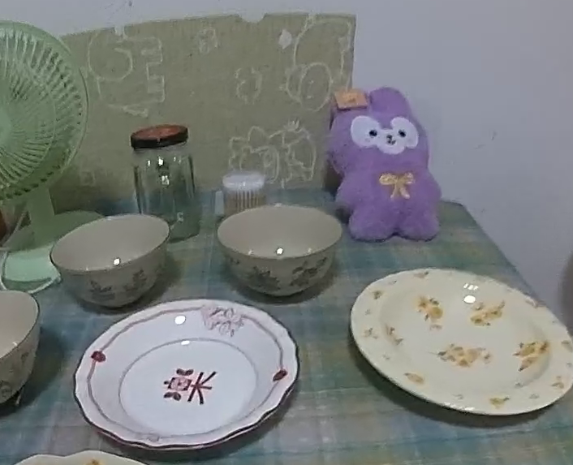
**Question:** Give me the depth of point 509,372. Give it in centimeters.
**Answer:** 39.0 centimeters

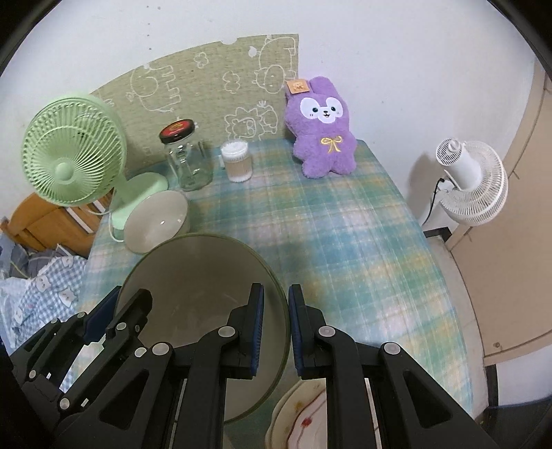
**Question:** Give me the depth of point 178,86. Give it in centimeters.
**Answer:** 33.8 centimeters

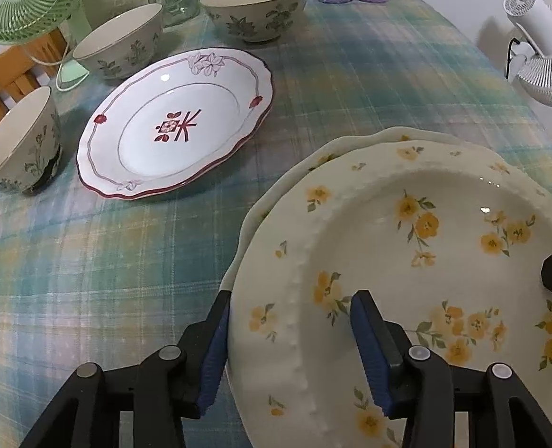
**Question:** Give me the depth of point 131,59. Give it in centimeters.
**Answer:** 25.9 centimeters

